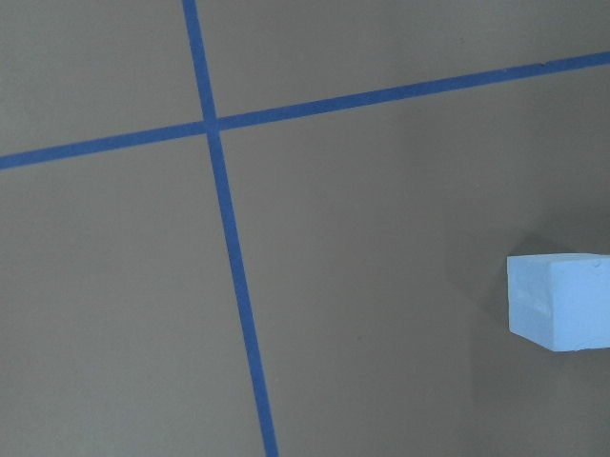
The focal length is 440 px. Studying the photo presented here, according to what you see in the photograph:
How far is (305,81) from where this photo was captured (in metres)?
0.344

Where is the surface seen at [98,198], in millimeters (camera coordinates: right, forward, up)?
(-158, 338, 24)

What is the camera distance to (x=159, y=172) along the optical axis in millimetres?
340

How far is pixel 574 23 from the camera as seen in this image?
0.353 metres

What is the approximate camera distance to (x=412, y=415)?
13.90 inches

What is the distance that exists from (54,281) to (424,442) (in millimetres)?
316

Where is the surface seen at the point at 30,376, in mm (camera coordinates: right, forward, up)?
(-210, 338, -112)

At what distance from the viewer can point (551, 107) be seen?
354 millimetres

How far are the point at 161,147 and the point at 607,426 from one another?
424 mm

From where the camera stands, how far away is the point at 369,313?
350 mm

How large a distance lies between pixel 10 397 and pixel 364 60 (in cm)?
37.8

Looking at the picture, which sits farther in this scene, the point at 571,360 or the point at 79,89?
the point at 571,360

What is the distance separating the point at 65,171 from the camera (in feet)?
1.105

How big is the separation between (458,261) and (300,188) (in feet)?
0.455

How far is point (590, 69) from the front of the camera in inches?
13.95

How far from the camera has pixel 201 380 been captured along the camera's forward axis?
0.344 meters

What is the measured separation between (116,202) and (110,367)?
0.128 metres

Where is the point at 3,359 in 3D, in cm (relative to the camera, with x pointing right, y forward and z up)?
(-23.1, 33.7, -9.9)

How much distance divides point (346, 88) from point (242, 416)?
270mm
